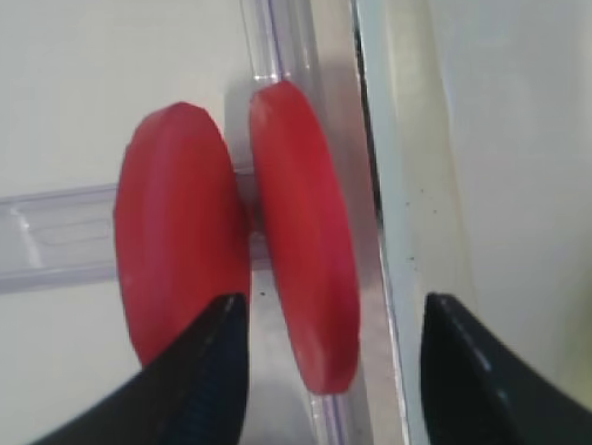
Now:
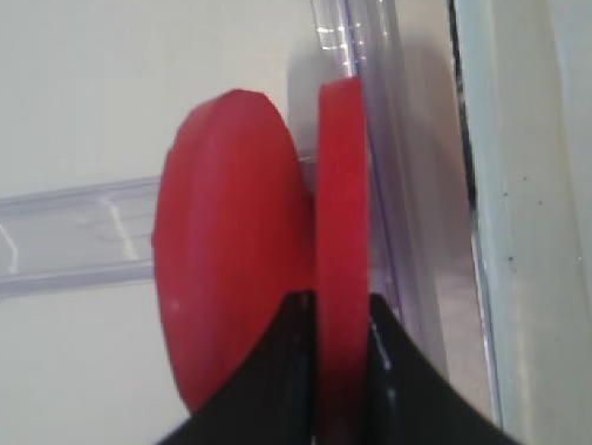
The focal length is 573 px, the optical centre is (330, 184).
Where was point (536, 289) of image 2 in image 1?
[432, 285]
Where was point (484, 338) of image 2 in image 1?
[391, 330]
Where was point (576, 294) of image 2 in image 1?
[465, 288]
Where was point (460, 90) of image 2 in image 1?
[366, 112]
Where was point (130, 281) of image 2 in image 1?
[72, 283]
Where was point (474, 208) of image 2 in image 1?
[379, 210]
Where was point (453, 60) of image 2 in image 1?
[360, 88]
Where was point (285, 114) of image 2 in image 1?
[222, 130]
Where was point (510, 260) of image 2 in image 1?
[411, 259]
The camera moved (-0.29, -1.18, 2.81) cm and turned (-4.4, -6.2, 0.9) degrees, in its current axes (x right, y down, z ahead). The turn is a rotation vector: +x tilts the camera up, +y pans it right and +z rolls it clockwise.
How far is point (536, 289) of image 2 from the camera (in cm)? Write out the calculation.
In image 1: (432, 285)
Lens distortion: small
Without the rotation = (432, 285) rotated by (4.4, 6.2, -0.9) degrees = (497, 240)
Disparity in y = 240 - 289 = -49 px
Pixels from centre = 240 - 184 = 56 px
Depth = (focal length * move down - pixels from centre * move ahead) / disparity = (573 * (-1.18) - 56 * 2.81) / (-49) = (-676.14 - 157.36) / (-49) = -833.5 / (-49) = 17.0 cm
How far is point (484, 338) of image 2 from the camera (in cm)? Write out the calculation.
In image 1: (391, 330)
Lens distortion: small
Without the rotation = (391, 330) rotated by (4.4, 6.2, -0.9) degrees = (455, 285)
Disparity in y = 285 - 338 = -53 px
Pixels from centre = 285 - 184 = 101 px
Depth = (focal length * move down - pixels from centre * move ahead) / disparity = (573 * (-1.18) - 101 * 2.81) / (-53) = (-676.14 - 283.81) / (-53) = -959.95 / (-53) = 18.1 cm
